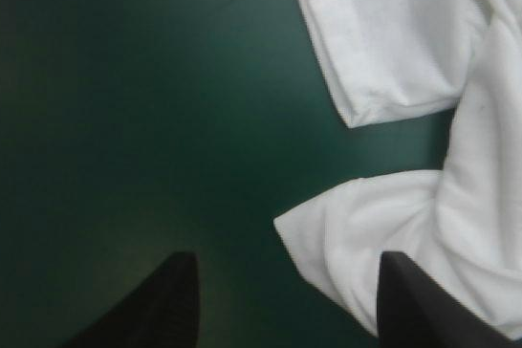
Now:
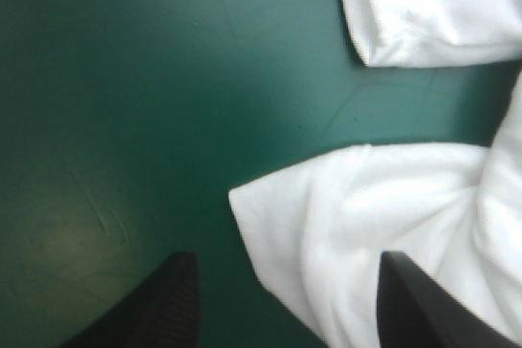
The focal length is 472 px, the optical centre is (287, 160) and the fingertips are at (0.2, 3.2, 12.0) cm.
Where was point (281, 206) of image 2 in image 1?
[308, 225]
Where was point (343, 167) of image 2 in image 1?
[346, 195]
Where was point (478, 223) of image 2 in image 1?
[437, 223]
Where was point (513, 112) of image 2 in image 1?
[451, 145]
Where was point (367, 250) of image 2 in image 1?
[369, 248]
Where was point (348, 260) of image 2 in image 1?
[357, 257]
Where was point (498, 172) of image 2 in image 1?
[446, 187]
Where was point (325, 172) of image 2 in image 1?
[334, 200]
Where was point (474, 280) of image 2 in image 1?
[440, 261]
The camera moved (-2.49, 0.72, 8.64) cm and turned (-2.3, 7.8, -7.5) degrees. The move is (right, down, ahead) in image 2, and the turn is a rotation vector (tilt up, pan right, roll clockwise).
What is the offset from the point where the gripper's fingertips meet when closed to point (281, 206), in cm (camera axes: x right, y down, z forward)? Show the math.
In image 1: (308, 225)
Lens distortion: small
Corrected for the turn = (308, 225) rotated by (2.3, -7.8, 7.5) degrees = (236, 204)
Disparity in x = 236 - 281 = -45 px
Pixels from centre = 236 - 287 = -51 px
Depth = (focal length × move right - pixels from centre × move ahead) / disparity = (472 × (-2.49) - (-51) × 8.64) / (-45) = (-1175.28 - (-440.64)) / (-45) = -734.64 / (-45) = 16.3 cm
Right of the camera = (x - centre x) × depth / focal length = (281 - 287) × 16.3 / 472 = -0.2 cm
Down from the camera = (y - centre y) × depth / focal length = (206 - 160) × 16.3 / 472 = 1.6 cm
Offset = (right, down, depth) - fingertips = (-0.2, 1.6, 16.3) - (0.2, 3.2, 12.0) = (-0.4, -1.6, 4.3) cm
Between the fingers? no
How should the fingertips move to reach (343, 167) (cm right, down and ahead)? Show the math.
In image 1: (346, 195)
Lens distortion: small
Corrected for the turn = (346, 195) rotated by (2.3, -7.8, 7.5) degrees = (278, 179)
Disparity in x = 278 - 343 = -65 px
Pixels from centre = 278 - 287 = -9 px
Depth = (focal length × move right - pixels from centre × move ahead) / disparity = (472 × (-2.49) - (-9) × 8.64) / (-65) = (-1175.28 - (-77.76)) / (-65) = -1097.52 / (-65) = 16.9 cm
Right of the camera = (x - centre x) × depth / focal length = (343 - 287) × 16.9 / 472 = 2.0 cm
Down from the camera = (y - centre y) × depth / focal length = (167 - 160) × 16.9 / 472 = 0.3 cm
Offset = (right, down, depth) - fingertips = (2.0, 0.3, 16.9) - (0.2, 3.2, 12.0) = (1.8, -2.9, 4.9) cm
Between the fingers? no
